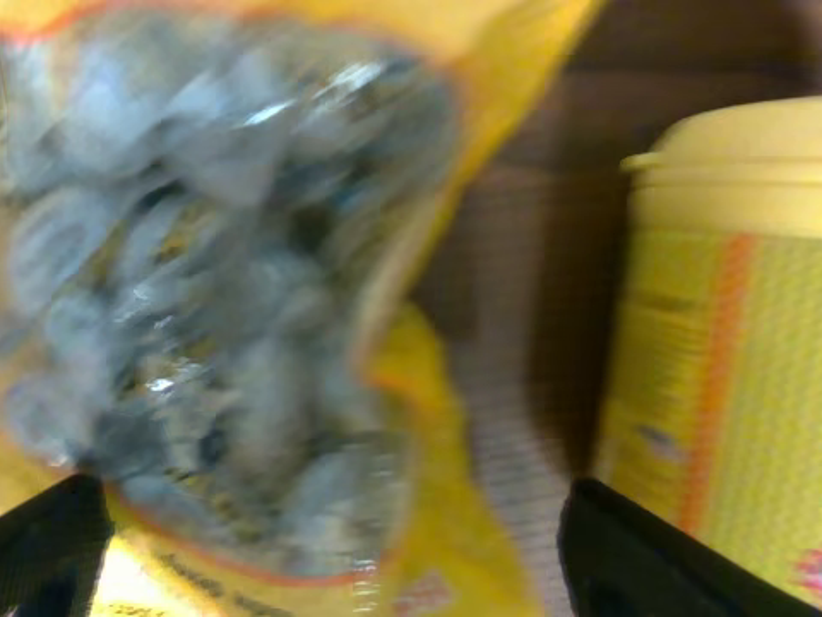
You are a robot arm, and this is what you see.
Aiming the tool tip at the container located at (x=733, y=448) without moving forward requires 63 millimeters right and 16 millimeters up.
